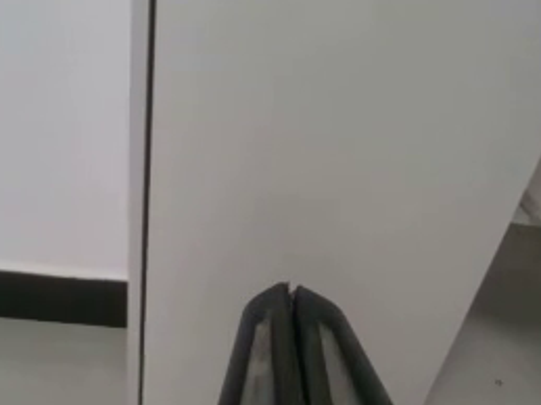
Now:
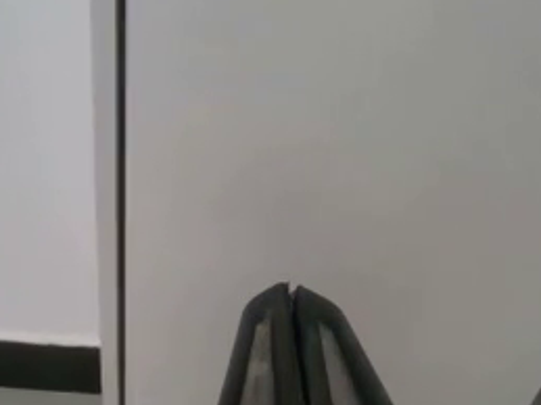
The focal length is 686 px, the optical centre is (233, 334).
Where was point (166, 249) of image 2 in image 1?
[189, 127]
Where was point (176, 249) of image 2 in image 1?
[197, 127]
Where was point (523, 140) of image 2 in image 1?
[461, 36]
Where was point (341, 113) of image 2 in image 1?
[323, 11]
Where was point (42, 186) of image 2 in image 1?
[70, 126]
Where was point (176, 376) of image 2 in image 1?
[194, 246]
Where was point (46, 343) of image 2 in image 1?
[69, 276]
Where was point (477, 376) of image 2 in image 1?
[437, 250]
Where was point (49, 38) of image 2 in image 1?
out of view
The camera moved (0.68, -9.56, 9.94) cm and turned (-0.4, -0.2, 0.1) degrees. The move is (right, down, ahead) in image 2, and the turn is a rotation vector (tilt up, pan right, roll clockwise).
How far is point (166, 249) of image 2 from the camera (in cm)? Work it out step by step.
Same point in image 1: (189, 127)
Lens distortion: small
Corrected for the turn = (189, 127) rotated by (0.4, 0.2, -0.1) degrees = (191, 122)
Shift in y = 122 - 249 = -127 px
Pixels from centre = 122 - 334 = -212 px
Depth = (focal length · move down - pixels from centre · move ahead) / shift = (686 · (-9.56) - (-212) · 9.94) / (-127) = (-6558.16 - (-2107.28)) / (-127) = -4450.88 / (-127) = 35.0 cm
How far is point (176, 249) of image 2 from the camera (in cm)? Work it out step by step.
Same point in image 1: (197, 127)
Lens distortion: small
Corrected for the turn = (197, 127) rotated by (0.4, 0.2, -0.1) degrees = (199, 122)
Shift in y = 122 - 249 = -127 px
Pixels from centre = 122 - 334 = -212 px
Depth = (focal length · move down - pixels from centre · move ahead) / shift = (686 · (-9.56) - (-212) · 9.94) / (-127) = (-6558.16 - (-2107.28)) / (-127) = -4450.88 / (-127) = 35.0 cm
